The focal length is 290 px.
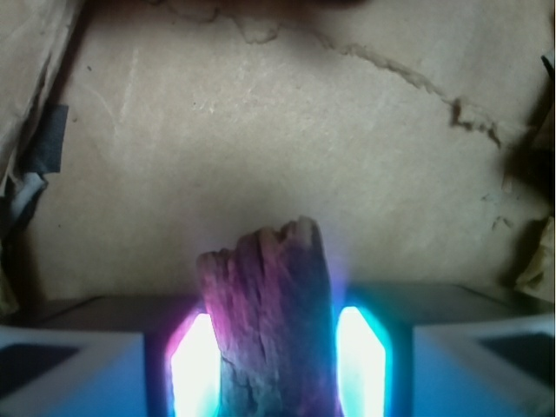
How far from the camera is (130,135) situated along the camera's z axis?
56mm

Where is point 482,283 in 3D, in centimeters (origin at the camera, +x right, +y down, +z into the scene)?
(4.9, 1.6, 6.1)

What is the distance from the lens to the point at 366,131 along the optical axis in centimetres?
5.8

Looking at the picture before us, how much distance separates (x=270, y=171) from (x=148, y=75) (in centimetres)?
3.1

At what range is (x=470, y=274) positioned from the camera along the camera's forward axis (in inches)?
2.39

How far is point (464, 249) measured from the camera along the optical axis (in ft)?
0.198

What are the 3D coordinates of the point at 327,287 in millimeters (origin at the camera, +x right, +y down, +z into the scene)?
(13, 15, 59)

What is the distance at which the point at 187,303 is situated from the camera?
0.187ft

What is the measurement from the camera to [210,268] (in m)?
0.058

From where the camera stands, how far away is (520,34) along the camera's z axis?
55 millimetres

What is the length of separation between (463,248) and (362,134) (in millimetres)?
34

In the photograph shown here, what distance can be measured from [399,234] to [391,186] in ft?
0.034

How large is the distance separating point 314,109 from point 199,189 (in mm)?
28

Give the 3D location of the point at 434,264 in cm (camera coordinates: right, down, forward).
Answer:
(3.7, 1.1, 6.1)

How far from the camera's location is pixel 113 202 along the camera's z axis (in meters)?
0.057

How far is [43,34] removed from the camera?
0.051 meters

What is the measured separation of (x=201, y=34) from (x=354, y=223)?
49mm
